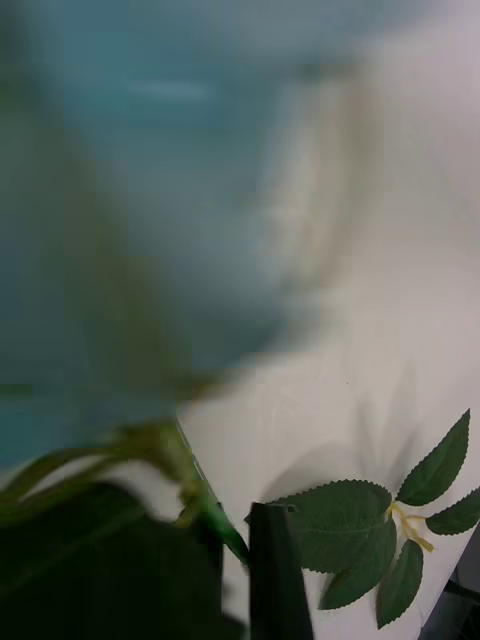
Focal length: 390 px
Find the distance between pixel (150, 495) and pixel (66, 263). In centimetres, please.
It's about 7.9 cm.
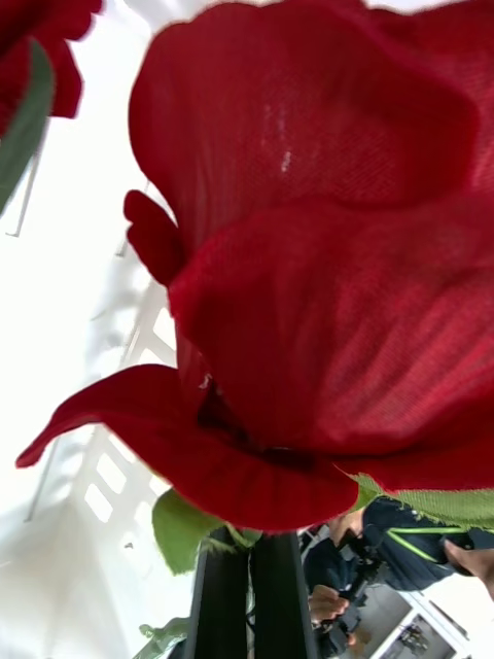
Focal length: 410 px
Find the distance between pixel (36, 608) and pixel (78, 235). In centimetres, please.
It's about 22.5 cm.
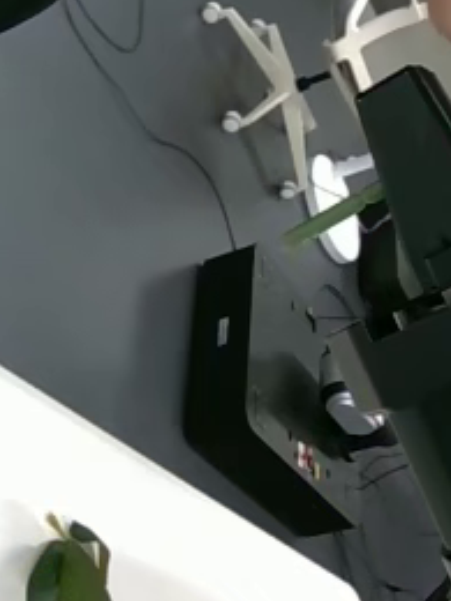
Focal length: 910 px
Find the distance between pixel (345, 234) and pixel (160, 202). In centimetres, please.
It's about 141.0 cm.
